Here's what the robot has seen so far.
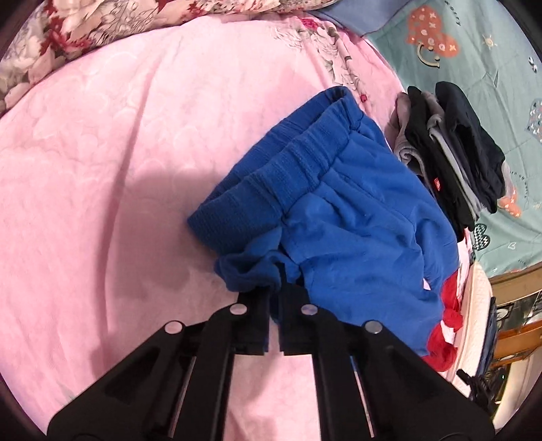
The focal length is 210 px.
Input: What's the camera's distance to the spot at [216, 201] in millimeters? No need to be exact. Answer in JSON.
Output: {"result_mm": 111}
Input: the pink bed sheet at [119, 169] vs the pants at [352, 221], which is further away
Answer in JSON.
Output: {"result": "pants"}
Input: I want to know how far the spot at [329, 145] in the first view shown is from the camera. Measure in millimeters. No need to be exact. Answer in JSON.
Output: {"result_mm": 147}
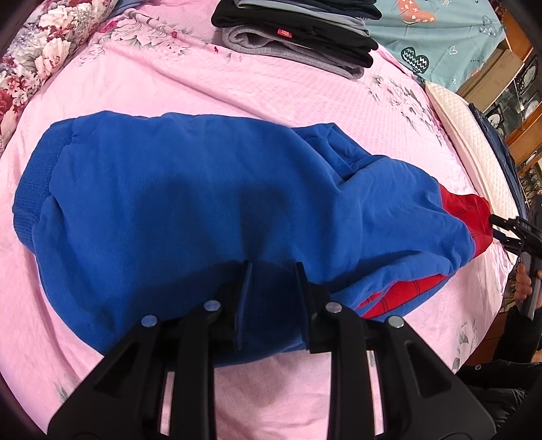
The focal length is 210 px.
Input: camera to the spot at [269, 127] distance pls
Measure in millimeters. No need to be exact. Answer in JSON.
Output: {"result_mm": 135}
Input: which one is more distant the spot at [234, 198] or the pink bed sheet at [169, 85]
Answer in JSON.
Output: {"result": "pink bed sheet at [169, 85]"}
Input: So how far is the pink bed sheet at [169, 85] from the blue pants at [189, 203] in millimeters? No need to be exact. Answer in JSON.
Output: {"result_mm": 166}
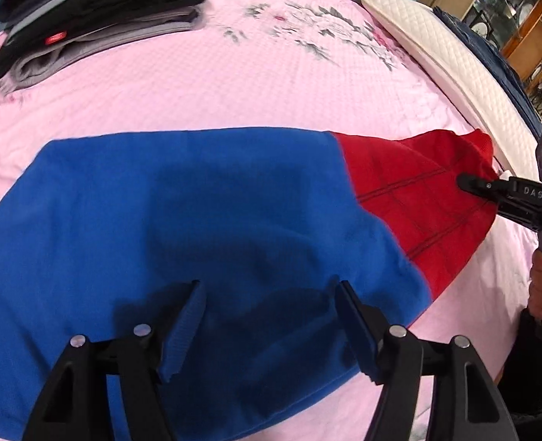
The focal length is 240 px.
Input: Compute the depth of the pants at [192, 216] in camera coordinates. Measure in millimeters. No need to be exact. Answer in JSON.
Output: {"result_mm": 122}
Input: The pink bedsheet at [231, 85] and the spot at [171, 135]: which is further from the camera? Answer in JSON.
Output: {"result": "pink bedsheet at [231, 85]"}
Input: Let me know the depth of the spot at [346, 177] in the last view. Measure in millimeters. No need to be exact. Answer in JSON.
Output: {"result_mm": 150}
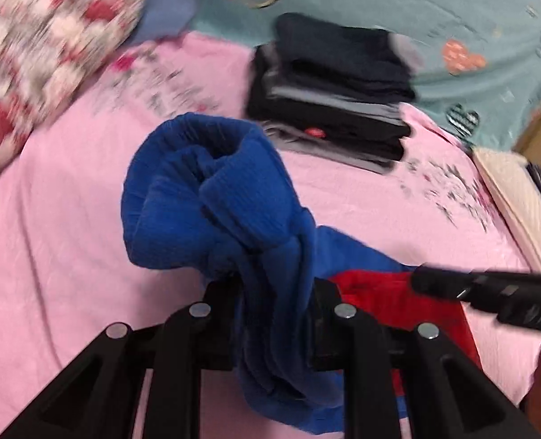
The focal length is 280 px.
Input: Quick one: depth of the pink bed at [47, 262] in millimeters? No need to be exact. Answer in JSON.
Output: {"result_mm": 184}
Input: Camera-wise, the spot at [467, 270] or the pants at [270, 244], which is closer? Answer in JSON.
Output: {"result": "pants at [270, 244]"}
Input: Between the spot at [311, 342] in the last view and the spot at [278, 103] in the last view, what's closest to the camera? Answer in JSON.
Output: {"result": "spot at [311, 342] in the last view"}
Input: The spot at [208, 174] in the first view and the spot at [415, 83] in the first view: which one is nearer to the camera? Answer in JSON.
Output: {"result": "spot at [208, 174] in the first view"}
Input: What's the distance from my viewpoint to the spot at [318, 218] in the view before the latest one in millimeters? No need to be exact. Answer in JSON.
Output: {"result_mm": 133}
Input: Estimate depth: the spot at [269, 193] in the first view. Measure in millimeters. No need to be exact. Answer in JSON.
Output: {"result_mm": 121}
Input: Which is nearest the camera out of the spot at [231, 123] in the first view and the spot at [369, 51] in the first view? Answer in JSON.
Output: {"result": "spot at [231, 123] in the first view"}
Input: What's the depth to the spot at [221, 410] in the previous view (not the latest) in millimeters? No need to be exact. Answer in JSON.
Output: {"result_mm": 86}
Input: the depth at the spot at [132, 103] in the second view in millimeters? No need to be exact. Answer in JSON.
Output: {"result_mm": 155}
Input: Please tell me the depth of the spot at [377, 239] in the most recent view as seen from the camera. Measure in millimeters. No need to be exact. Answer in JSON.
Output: {"result_mm": 340}
